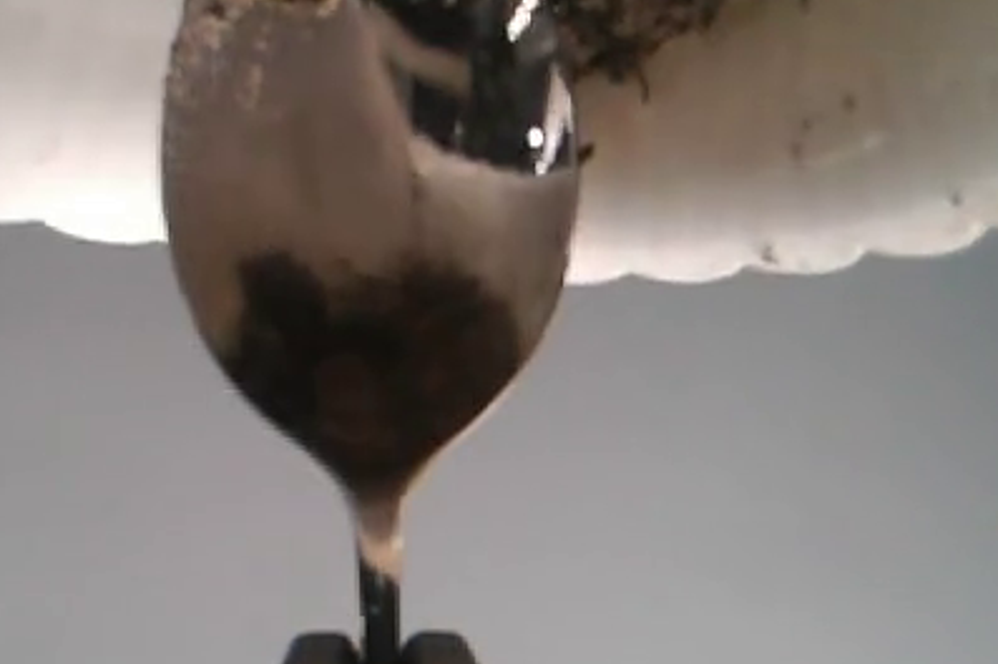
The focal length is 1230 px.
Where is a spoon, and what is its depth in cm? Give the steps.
Pixel: (370, 154)
Edges: (194, 317), (535, 346)
Apparent size = √((535 − 194)² + (346 − 317)²) = 342 px
True size ≈ 3.1 cm
Distance from the camera = focal length × true size / apparent size = 1230 × 3.1 / 342 = 11.1 cm
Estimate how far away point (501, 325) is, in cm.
11.0
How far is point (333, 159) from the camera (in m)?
0.105
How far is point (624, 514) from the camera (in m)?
0.607
